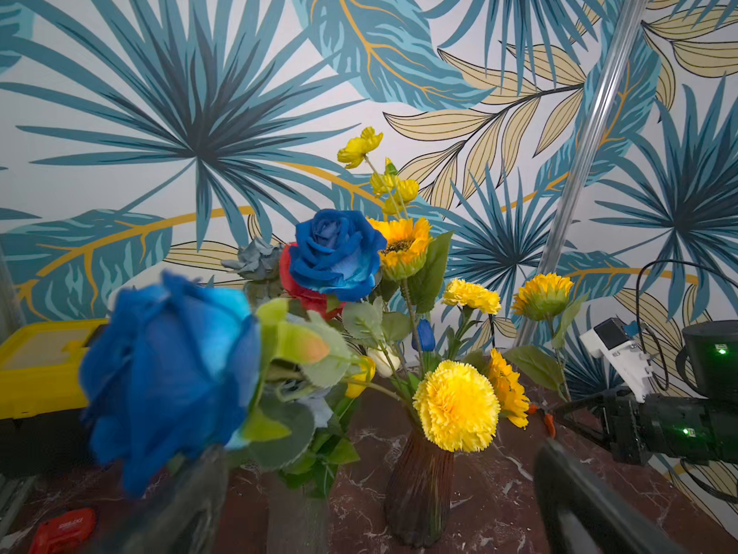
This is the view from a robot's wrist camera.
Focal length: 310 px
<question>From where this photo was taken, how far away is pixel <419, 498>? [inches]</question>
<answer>Estimated at 17.2 inches.</answer>
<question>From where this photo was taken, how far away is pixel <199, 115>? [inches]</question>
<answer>Estimated at 20.9 inches.</answer>
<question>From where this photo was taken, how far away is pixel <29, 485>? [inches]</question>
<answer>Estimated at 19.3 inches.</answer>
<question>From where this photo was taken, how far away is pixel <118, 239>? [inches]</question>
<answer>Estimated at 22.0 inches.</answer>
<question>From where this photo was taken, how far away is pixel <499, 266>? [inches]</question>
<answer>Estimated at 35.0 inches.</answer>
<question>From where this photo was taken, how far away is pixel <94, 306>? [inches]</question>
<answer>Estimated at 23.1 inches.</answer>
